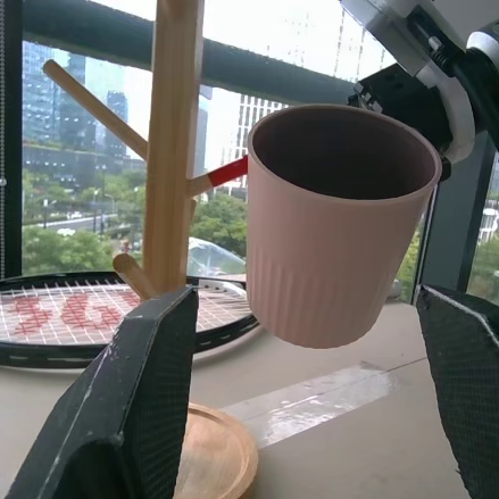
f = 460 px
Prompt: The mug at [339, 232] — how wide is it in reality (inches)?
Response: Width-wise, the mug at [339, 232] comes in at 2.6 in.

